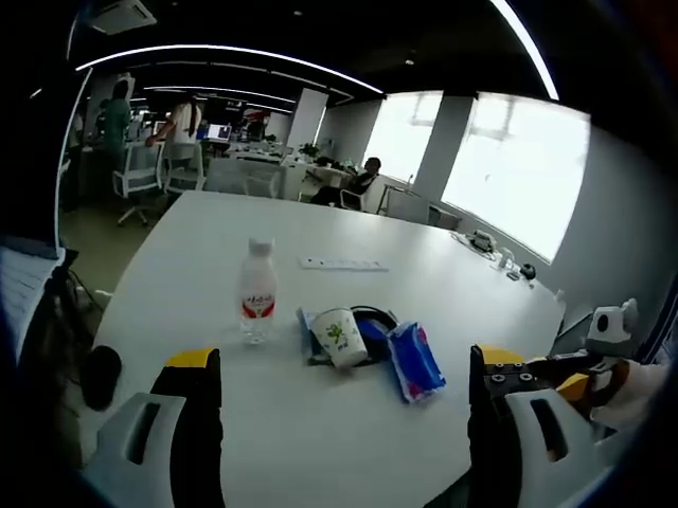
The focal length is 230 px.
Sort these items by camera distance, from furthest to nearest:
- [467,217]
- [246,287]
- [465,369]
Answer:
[467,217], [465,369], [246,287]

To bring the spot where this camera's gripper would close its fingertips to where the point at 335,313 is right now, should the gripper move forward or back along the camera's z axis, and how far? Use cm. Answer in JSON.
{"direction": "forward", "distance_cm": 21.2}

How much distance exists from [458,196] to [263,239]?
9.883 feet

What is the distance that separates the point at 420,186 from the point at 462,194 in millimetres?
749

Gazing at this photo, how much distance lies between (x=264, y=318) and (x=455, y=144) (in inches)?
129.48

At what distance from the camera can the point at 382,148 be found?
4.042 m

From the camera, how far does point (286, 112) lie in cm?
511.0

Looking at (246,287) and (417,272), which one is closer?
(246,287)

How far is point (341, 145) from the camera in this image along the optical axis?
5.337 meters

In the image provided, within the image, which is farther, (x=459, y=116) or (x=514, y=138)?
(x=459, y=116)

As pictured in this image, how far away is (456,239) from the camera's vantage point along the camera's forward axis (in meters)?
1.494

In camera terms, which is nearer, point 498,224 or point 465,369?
point 465,369

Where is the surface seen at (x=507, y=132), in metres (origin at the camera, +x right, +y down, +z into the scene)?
(2.030, -1.480, 1.941)

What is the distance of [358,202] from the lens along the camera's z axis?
3043 mm

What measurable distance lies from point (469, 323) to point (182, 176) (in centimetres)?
252.0

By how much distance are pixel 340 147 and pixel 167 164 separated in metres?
4.460

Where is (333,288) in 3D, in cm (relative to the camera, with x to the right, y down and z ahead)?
(-2.9, 8.8, 52.8)

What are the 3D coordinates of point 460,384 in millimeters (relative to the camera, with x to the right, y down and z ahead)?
(225, 261, 337)

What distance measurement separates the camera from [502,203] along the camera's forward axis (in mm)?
2127

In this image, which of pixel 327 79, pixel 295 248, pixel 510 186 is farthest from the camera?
pixel 327 79

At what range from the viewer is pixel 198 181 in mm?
1737

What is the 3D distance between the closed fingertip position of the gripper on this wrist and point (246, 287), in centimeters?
18.6

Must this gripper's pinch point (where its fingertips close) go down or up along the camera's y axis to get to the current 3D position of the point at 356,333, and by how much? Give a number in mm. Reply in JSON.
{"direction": "down", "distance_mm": 74}

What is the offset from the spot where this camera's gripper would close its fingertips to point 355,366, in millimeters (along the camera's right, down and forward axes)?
(19, 141, 212)

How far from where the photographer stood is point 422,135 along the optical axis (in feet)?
10.542

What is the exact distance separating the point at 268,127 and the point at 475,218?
537.1 cm

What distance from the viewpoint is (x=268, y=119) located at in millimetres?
4974
